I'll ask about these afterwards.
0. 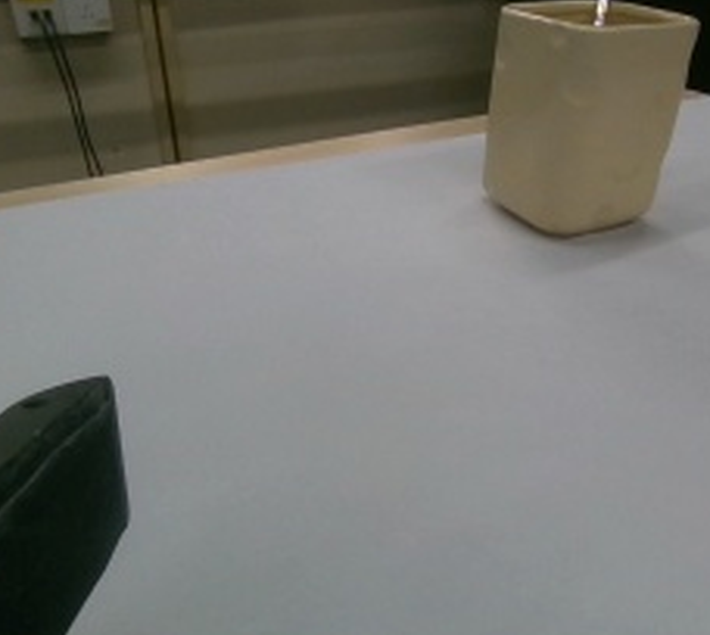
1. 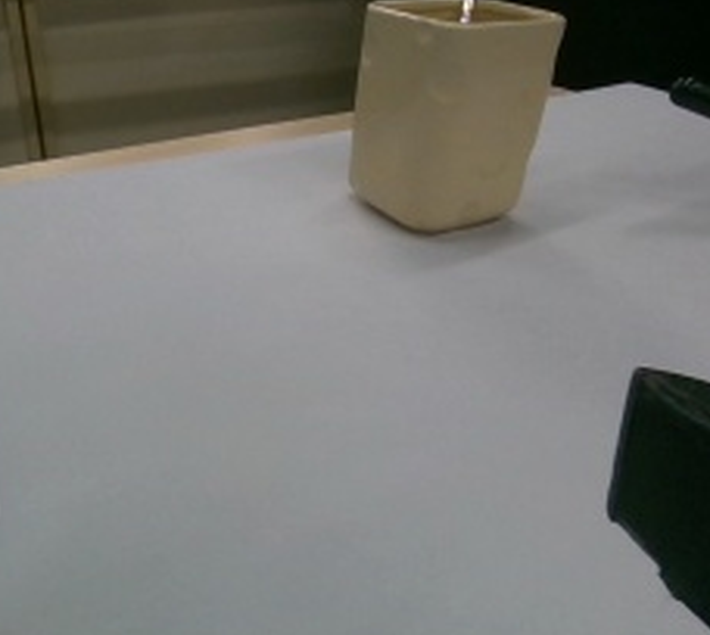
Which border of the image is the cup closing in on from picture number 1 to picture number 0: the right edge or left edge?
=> right edge
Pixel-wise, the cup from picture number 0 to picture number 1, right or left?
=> left
